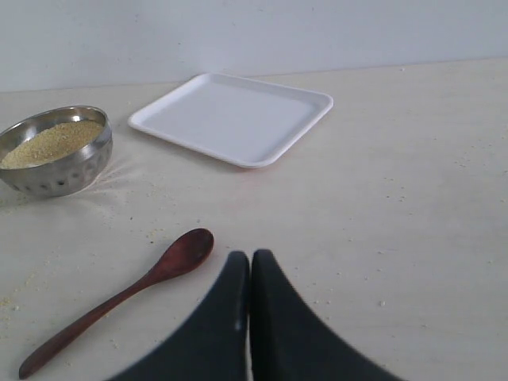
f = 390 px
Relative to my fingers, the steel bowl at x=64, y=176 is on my left.
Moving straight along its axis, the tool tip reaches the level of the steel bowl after 297 millimetres.
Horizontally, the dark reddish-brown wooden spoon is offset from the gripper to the left.
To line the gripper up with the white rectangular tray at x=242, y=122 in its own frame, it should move 8 millimetres left and 52 millimetres down.
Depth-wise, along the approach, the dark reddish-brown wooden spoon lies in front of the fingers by 215 millimetres.
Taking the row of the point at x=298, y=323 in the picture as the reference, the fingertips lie above it.
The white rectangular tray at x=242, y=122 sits 443 millimetres from the gripper's fingertips.
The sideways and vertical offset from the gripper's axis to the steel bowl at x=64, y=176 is 198 millimetres left and 79 millimetres down.
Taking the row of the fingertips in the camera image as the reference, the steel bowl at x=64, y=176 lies above it.
